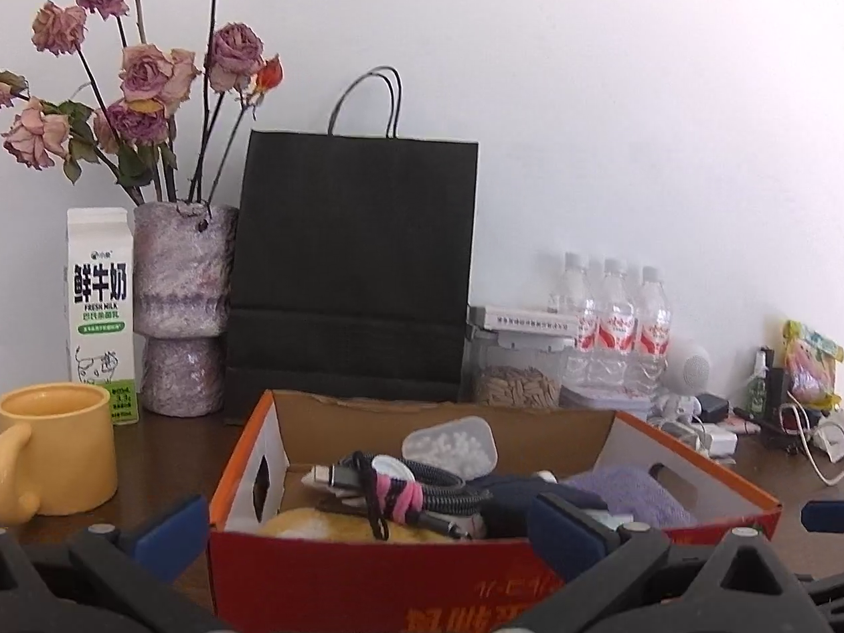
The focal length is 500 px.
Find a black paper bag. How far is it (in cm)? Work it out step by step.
Pixel: (355, 234)
Opposite edges: (237, 237), (471, 254)
Span in the image = √((471 − 237)² + (254 − 237)²) = 235 px
Physical span ≈ 25.1 cm
Distance = focal length × physical span ÷ span in the image = 500 × 25.1 ÷ 235 = 53.4 cm
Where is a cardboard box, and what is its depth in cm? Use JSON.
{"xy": [270, 584], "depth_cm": 19.9}
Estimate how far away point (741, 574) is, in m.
0.071
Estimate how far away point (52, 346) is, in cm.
63.4
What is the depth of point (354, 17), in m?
0.555
